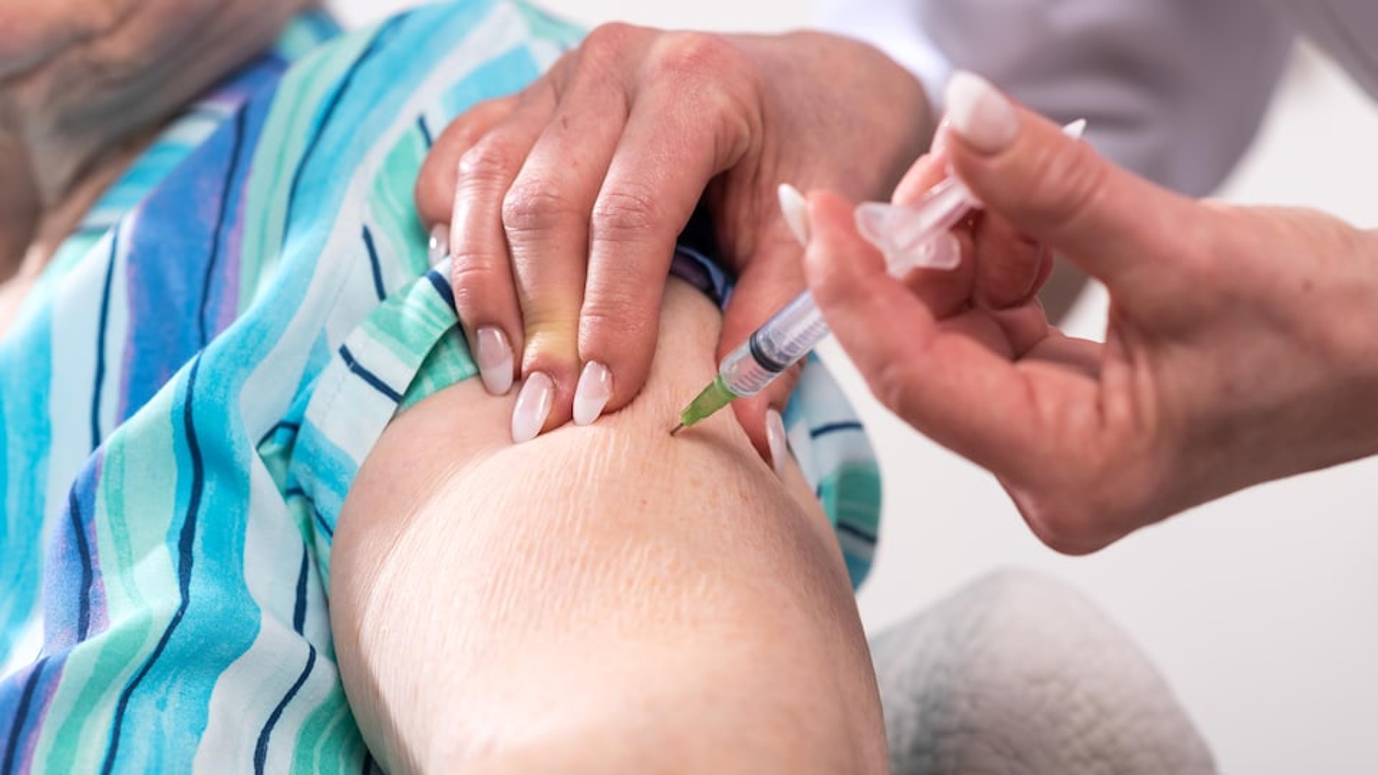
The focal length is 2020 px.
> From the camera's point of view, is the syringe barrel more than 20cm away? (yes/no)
yes
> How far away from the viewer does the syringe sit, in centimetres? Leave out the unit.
47.2
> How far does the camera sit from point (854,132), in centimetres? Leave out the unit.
62.9
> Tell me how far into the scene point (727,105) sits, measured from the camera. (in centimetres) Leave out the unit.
56.5
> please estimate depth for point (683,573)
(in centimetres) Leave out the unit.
45.1
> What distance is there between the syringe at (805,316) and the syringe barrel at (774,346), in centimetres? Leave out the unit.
1.4
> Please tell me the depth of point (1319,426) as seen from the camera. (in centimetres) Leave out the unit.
44.8
